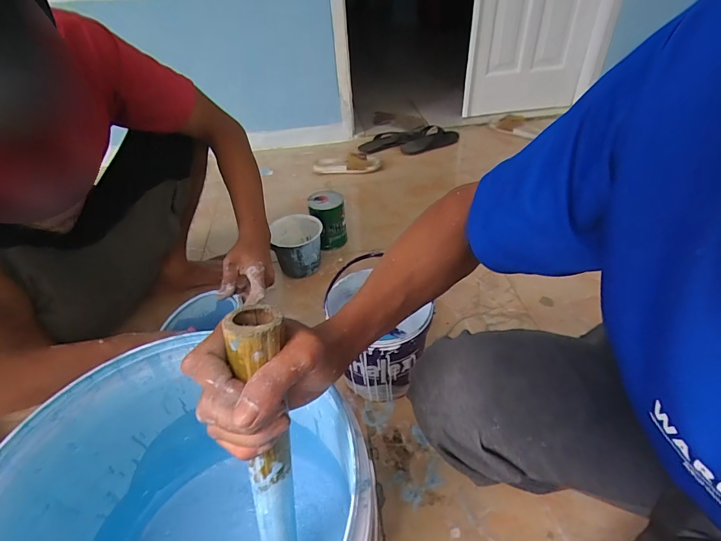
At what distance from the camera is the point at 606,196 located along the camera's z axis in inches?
9.76

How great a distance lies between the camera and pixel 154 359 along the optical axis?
1.346 feet

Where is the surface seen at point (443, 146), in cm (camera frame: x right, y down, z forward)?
(34.8, -51.6, 162.7)

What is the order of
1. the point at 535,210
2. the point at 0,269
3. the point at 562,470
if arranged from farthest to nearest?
the point at 0,269, the point at 562,470, the point at 535,210

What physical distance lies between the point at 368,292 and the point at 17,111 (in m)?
0.53

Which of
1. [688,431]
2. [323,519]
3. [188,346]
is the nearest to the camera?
[688,431]

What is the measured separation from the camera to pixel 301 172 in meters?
1.47

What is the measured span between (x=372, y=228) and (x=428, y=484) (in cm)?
73.7

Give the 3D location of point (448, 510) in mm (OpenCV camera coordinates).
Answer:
(134, 366, 595)

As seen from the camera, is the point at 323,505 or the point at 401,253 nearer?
the point at 401,253

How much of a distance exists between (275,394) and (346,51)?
1.50 meters

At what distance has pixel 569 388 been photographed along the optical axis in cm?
34.9

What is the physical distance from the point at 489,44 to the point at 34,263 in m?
1.69

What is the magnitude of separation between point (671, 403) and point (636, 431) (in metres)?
0.15

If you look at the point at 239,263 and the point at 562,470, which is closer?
the point at 562,470

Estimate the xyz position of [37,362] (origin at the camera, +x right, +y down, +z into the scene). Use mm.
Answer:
(-398, 113, 480)

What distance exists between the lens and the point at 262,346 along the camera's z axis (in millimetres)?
233

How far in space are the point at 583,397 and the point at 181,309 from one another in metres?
0.60

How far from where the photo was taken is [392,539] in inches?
22.18

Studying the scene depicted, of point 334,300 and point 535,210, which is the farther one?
point 334,300

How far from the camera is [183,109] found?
705 millimetres

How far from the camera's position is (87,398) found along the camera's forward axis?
380 millimetres

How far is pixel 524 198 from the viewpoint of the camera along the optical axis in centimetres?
29.9
